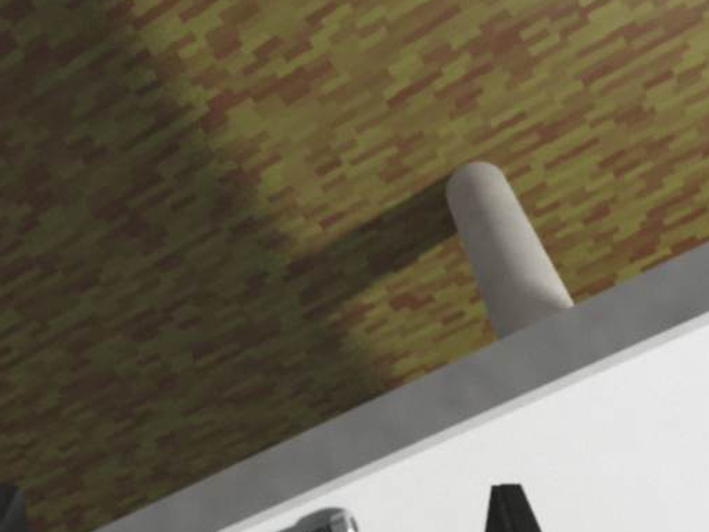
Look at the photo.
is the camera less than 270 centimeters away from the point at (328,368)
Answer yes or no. Yes
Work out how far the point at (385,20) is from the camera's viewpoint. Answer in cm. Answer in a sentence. The z-distance from the camera to the point at (385,20) is 102.9 centimeters.
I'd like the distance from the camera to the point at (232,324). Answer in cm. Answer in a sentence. The camera depth at the point at (232,324) is 125.6 centimeters.
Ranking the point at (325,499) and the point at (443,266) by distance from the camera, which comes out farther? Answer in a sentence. Between the point at (325,499) and the point at (443,266), the one lying at greater depth is the point at (443,266).
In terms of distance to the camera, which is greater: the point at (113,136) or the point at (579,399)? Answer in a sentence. When the point at (113,136) and the point at (579,399) are compared by camera distance, the farther is the point at (113,136).
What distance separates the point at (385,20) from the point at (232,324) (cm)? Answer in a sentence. The estimated distance from the point at (232,324) to the point at (385,20) is 53.5 centimeters.
